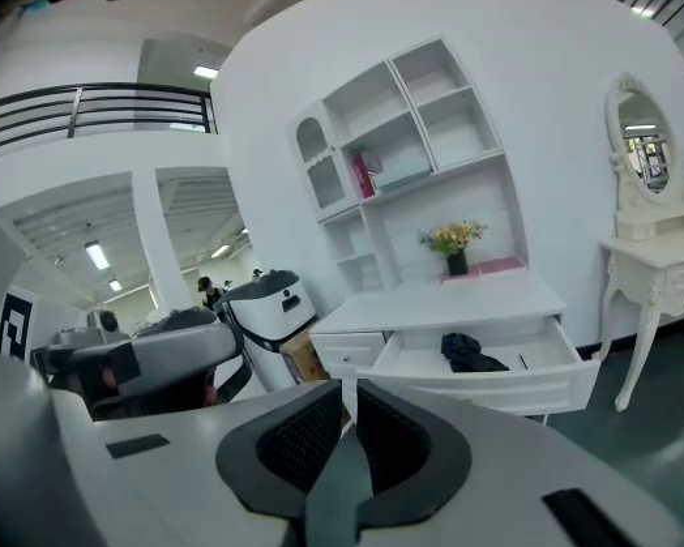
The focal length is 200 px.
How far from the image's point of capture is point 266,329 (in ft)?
3.793

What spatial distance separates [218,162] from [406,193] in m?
1.974

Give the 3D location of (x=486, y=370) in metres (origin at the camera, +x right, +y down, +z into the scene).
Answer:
(0.376, 0.254, 0.409)

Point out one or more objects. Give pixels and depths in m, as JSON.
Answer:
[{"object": "umbrella", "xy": [469, 353], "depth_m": 0.478}]

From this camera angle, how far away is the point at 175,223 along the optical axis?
260.2 cm

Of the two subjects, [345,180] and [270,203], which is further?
[270,203]

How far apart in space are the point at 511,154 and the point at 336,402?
989mm

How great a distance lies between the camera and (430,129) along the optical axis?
87.6cm

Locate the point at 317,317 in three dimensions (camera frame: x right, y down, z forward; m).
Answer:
(-0.194, 0.353, 1.546)

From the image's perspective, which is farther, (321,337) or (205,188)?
(205,188)

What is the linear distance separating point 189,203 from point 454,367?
3.198 metres

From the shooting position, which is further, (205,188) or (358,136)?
(205,188)

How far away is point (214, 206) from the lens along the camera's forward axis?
272.4 cm

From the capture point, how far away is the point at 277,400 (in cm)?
8.0

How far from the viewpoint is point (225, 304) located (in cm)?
121.1

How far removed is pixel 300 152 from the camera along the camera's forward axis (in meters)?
1.047

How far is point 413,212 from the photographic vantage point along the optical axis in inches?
41.72
